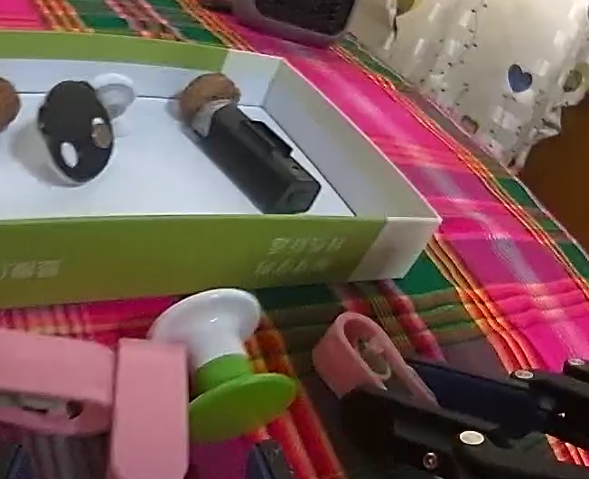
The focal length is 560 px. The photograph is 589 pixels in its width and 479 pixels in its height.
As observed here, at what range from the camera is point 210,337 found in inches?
5.76

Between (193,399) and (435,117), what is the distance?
16.42 inches

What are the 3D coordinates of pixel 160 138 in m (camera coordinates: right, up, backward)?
(-0.063, 0.049, -0.261)

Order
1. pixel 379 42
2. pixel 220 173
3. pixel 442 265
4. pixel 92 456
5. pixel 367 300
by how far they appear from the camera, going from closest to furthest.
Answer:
pixel 92 456 → pixel 367 300 → pixel 220 173 → pixel 442 265 → pixel 379 42

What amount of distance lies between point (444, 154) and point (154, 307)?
1.000 feet

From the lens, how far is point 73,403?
0.427 ft

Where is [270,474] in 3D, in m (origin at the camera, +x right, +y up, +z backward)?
(-0.003, -0.045, -0.101)

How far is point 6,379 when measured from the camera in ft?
0.364

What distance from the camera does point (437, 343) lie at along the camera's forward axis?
0.230m

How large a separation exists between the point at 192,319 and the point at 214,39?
331mm

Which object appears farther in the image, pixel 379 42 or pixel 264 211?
pixel 379 42

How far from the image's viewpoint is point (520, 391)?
167 millimetres

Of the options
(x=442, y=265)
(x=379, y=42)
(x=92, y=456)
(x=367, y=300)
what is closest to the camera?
(x=92, y=456)

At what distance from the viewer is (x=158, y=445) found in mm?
117

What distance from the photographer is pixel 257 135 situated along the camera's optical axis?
9.86 inches

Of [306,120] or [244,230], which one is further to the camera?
[306,120]

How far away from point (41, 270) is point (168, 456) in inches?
2.64

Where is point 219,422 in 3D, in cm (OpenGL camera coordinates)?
(-1.9, -4.7, -13.9)

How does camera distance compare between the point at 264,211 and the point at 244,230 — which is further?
the point at 264,211

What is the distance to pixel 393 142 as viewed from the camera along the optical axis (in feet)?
1.274

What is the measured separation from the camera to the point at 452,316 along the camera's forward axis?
0.819ft

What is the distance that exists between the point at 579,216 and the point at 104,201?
1.042 m

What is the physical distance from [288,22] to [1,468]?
0.463 metres
